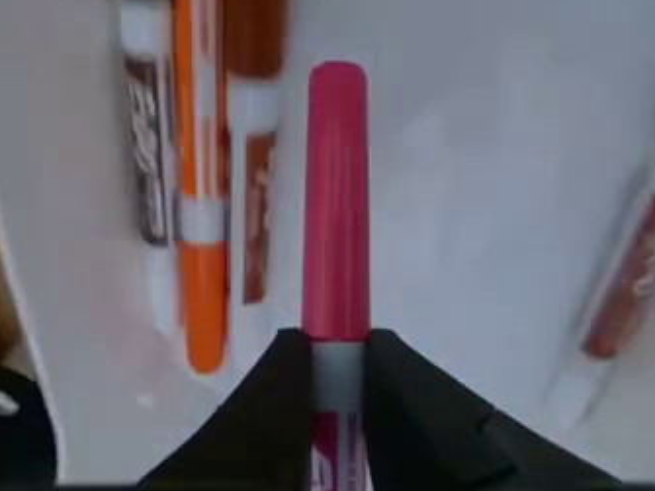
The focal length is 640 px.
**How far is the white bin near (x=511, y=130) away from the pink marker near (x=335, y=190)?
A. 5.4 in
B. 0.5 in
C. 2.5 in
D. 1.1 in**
C

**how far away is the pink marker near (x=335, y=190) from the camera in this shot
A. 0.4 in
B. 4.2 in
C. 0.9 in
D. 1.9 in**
B

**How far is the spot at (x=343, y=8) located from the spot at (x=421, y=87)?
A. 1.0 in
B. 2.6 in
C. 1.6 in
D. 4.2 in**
A

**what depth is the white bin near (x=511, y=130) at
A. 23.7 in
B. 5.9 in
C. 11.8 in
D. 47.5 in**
B

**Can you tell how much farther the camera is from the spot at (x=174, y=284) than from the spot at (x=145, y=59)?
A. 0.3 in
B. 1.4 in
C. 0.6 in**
B

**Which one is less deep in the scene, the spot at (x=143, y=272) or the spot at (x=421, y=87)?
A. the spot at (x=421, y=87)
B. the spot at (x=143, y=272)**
A

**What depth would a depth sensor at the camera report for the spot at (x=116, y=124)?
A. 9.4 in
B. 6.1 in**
B

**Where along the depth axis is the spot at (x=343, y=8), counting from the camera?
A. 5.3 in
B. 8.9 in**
A

